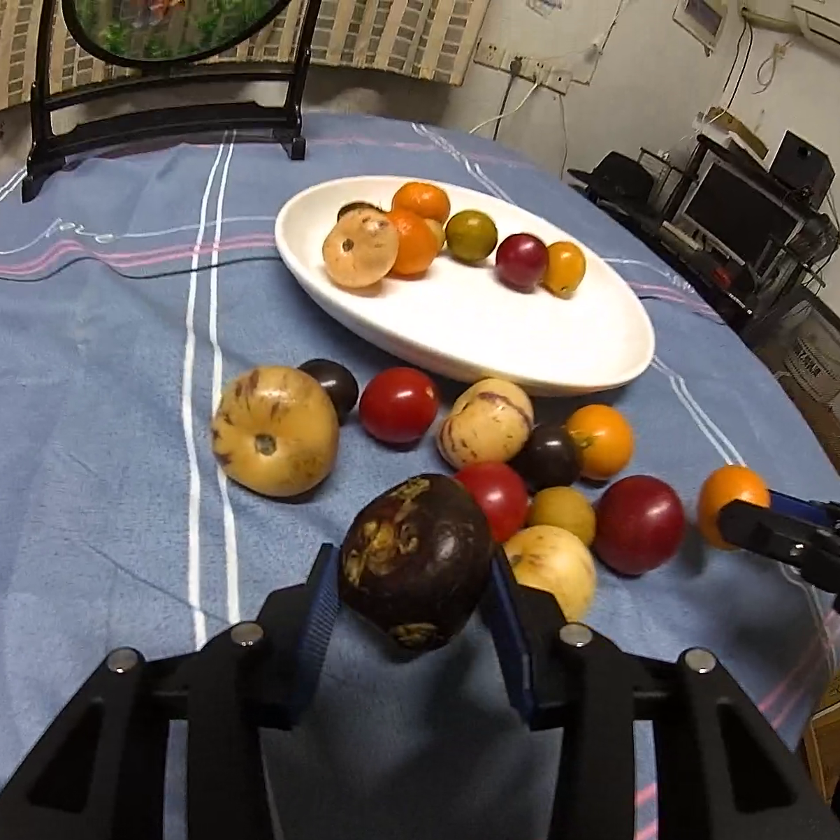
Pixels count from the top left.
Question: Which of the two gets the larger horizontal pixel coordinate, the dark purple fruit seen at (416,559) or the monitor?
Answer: the monitor

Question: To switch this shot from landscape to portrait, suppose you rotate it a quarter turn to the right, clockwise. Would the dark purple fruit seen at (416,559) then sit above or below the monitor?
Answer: above

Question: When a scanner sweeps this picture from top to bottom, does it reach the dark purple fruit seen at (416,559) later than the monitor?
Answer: yes

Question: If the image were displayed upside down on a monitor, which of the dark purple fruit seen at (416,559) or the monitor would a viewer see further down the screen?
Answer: the monitor

